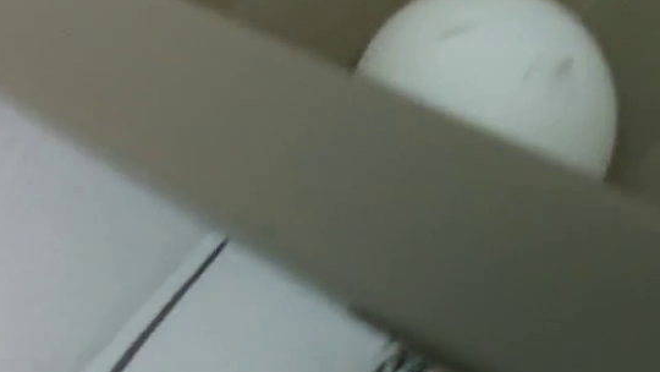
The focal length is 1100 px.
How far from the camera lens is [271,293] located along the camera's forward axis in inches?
7.61

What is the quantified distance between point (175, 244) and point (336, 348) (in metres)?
0.04

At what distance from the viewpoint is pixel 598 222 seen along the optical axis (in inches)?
2.57

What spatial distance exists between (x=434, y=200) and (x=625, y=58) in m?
0.13

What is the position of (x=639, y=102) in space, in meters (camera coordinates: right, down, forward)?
(0.052, -0.014, 0.183)

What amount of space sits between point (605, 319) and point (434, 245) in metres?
0.01

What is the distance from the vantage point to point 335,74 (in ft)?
0.27

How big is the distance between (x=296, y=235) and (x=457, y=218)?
0.46 inches

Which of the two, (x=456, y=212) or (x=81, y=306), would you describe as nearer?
(x=456, y=212)

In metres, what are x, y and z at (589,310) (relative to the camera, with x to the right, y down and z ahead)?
(0.015, 0.007, 0.062)

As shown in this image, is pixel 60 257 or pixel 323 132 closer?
pixel 323 132

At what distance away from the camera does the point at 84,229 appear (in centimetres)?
18.6

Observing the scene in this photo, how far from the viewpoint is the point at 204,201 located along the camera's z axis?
8.1 cm

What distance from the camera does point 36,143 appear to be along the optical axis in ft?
0.57

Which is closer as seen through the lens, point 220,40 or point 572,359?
point 572,359

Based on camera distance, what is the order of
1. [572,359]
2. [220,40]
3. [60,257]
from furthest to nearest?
[60,257] > [220,40] > [572,359]

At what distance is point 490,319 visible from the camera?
65 millimetres

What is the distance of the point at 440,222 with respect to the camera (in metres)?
0.07

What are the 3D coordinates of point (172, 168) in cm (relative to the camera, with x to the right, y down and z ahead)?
(-1.2, -0.1, 8.4)

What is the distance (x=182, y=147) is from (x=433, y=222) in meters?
0.02

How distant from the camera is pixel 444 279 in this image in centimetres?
6.8

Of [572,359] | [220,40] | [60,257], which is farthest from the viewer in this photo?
[60,257]
